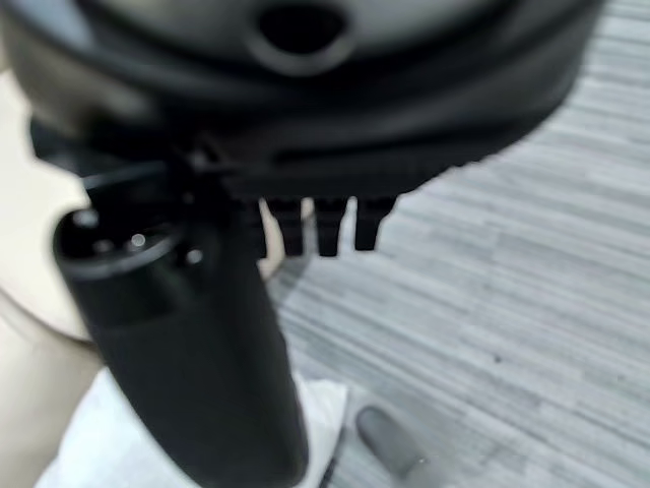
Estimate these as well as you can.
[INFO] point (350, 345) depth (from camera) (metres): 0.668
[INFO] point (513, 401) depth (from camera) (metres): 0.536
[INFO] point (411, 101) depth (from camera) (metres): 0.049
